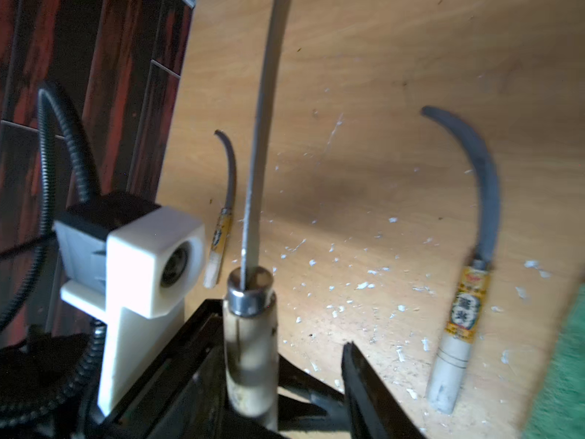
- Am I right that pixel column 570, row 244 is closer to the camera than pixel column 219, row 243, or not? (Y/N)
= Y
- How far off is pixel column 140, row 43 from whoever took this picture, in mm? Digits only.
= 570
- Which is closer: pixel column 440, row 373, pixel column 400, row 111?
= pixel column 440, row 373
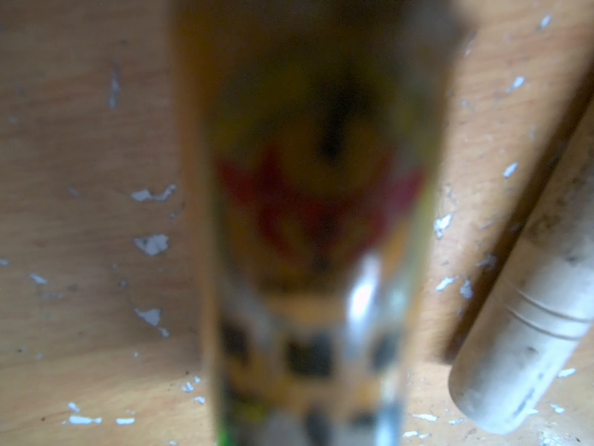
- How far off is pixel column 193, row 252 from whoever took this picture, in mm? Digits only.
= 73
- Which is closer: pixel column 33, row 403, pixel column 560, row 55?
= pixel column 560, row 55
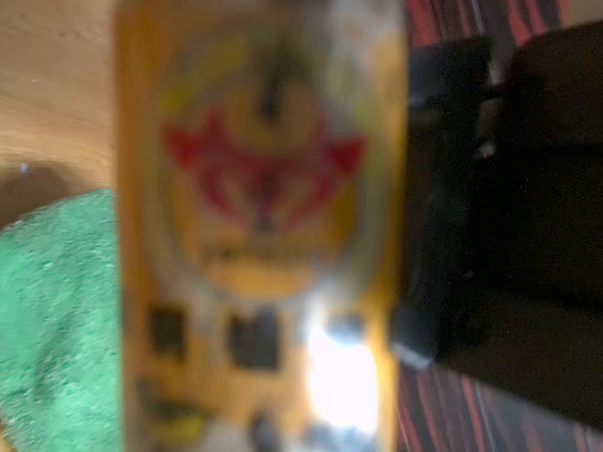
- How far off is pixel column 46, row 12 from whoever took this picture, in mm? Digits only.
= 333
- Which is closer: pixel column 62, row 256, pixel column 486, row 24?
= pixel column 62, row 256
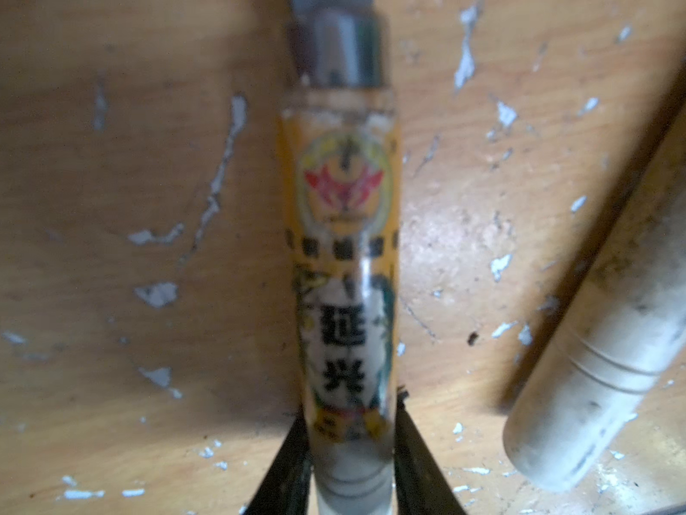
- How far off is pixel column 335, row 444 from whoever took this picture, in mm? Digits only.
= 69
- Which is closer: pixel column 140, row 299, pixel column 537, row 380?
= pixel column 140, row 299
